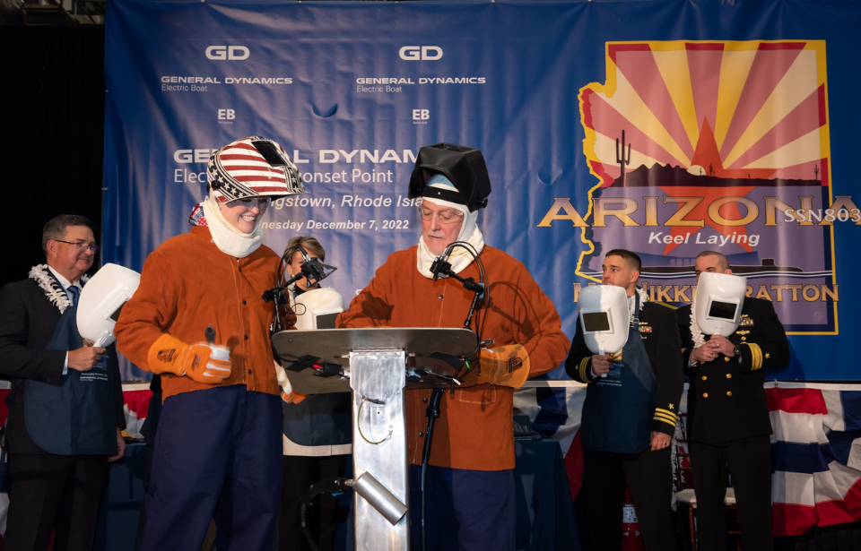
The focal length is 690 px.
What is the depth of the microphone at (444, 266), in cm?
186.3
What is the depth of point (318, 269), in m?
1.989
